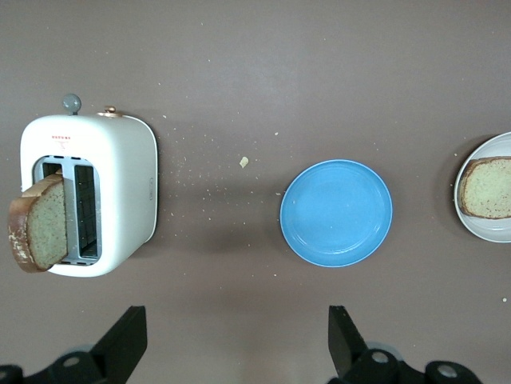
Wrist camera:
One statement says the blue plate at (336,208) is right of the image centre; another says it is left. Which should be accepted, the first or the second?
A) the first B) the second
Answer: A)
With 12 o'clock as straight ahead, which is closer to the direction of the toaster for a viewer in front of the camera looking back at it: 3 o'clock or 9 o'clock?
A) 9 o'clock B) 3 o'clock
Answer: B)
Should a person facing the camera turn right to look at the toaster?
A) yes B) no
Answer: A)
